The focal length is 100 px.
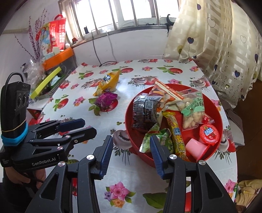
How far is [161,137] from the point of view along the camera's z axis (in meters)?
0.155

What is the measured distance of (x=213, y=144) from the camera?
0.127 m

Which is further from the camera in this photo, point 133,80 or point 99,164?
point 133,80

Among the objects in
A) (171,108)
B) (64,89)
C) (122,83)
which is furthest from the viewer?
(64,89)

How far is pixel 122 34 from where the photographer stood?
51.1 cm

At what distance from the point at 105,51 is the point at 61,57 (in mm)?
334

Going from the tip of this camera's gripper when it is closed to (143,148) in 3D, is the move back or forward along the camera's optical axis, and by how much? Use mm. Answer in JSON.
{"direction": "forward", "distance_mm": 22}

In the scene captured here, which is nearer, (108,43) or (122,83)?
(122,83)

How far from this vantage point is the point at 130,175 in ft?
0.552

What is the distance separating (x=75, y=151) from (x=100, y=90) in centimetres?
21.7

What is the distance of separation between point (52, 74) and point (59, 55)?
6.04 inches

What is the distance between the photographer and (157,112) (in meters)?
0.208

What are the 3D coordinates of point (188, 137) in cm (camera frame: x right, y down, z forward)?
(12.8, 5.7, 19.2)

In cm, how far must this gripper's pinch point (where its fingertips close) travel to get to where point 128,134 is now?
4.3

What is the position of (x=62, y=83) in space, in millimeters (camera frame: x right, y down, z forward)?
(-414, -164, 488)

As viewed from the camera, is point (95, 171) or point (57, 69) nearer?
point (95, 171)

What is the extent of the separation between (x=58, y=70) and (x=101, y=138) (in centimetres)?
65.1

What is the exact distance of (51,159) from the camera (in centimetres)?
7.4

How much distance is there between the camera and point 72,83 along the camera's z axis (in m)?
0.507

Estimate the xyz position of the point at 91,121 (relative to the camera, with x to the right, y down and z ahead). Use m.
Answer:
(-0.115, 0.030, 0.281)

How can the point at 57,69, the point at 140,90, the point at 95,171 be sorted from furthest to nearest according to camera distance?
the point at 57,69 > the point at 140,90 > the point at 95,171

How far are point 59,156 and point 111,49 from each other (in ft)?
2.331

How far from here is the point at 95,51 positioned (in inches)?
24.82

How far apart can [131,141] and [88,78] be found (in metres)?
0.486

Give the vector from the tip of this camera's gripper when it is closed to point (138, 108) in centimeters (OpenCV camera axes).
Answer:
(1.4, -4.2, 6.1)

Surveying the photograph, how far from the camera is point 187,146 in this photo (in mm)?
161

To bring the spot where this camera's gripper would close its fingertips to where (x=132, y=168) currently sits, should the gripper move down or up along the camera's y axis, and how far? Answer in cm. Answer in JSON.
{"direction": "down", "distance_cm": 7.7}
